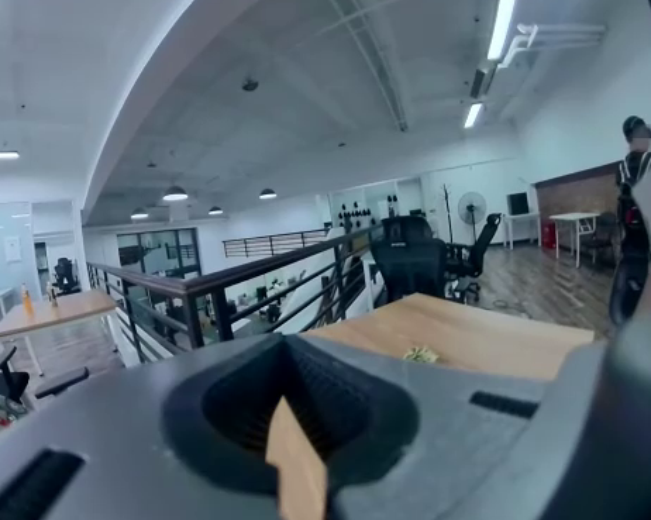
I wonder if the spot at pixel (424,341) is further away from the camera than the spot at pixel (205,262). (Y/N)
N
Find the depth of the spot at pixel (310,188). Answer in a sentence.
Relative to the camera, the spot at pixel (310,188) sits at a depth of 5.72 m.
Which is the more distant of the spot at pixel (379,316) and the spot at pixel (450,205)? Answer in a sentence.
Comparing how far the spot at pixel (379,316) and the spot at pixel (450,205) are from the camera, the farther is the spot at pixel (450,205).
